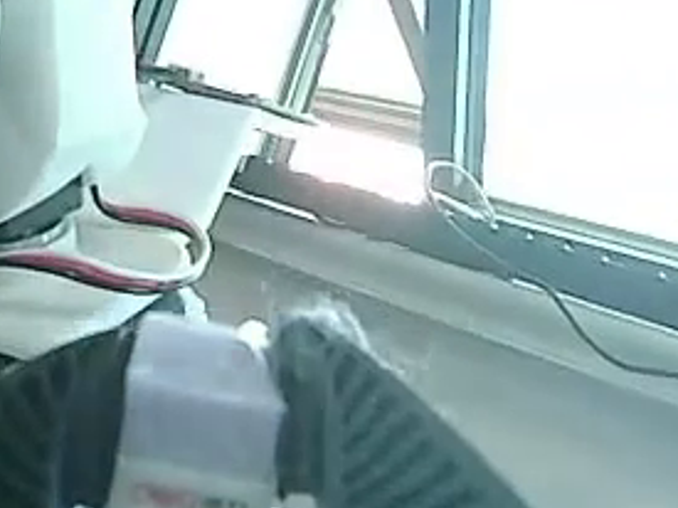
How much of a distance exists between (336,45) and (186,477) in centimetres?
87.3

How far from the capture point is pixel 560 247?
53.4cm

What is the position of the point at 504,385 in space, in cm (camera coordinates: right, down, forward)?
(8.3, 6.6, 58.1)

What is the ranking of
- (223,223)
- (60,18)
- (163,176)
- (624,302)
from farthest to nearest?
(223,223) > (624,302) > (163,176) > (60,18)

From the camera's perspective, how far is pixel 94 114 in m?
0.213

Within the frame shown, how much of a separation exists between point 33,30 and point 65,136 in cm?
2.1

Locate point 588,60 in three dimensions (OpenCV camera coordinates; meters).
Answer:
(0.209, -0.163, 0.937)

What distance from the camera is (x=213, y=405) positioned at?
11.6 cm

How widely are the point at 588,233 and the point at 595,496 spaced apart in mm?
423

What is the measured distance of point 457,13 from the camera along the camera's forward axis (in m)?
1.001

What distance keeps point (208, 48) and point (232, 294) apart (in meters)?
0.237

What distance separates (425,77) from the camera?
1043 mm

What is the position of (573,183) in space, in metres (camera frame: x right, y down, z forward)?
(0.198, -0.061, 0.960)

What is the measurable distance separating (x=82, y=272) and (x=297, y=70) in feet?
2.361

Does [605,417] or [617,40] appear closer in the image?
[605,417]

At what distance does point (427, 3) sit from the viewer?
3.355ft

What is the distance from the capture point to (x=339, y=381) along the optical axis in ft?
0.380

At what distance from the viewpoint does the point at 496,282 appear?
551mm

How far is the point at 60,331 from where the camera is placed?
213 millimetres

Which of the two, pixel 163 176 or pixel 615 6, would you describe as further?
pixel 615 6

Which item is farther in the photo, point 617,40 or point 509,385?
point 617,40

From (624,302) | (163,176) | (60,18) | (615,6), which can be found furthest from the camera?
(615,6)

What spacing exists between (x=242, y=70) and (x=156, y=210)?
0.641m
